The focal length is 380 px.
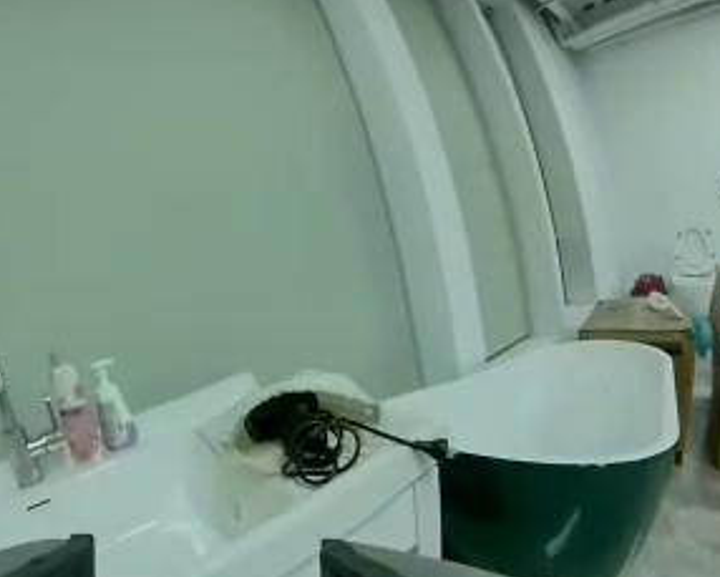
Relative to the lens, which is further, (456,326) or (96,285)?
(456,326)

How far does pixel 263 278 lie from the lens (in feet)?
3.474

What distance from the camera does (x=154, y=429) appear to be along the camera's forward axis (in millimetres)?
614

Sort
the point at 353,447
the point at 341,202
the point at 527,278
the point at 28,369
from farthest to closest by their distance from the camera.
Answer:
the point at 527,278 > the point at 341,202 > the point at 28,369 > the point at 353,447

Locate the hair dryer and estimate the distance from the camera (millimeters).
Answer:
(295,429), 472 millimeters

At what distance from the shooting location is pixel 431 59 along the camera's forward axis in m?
1.966

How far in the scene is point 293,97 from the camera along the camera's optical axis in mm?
1246

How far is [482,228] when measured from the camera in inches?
78.52

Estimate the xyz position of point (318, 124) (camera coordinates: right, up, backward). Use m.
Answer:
(-0.113, 0.556, -1.303)

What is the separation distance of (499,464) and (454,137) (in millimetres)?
1664

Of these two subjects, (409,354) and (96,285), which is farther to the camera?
(409,354)

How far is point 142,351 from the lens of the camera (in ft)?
2.565

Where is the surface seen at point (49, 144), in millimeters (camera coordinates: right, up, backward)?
(-682, 380, -680)

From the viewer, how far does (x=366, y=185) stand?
142.6 centimetres

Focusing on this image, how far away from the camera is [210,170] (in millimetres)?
984

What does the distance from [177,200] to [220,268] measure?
0.212 m

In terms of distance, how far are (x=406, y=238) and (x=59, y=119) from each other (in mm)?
1171

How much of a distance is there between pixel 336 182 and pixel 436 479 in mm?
1039
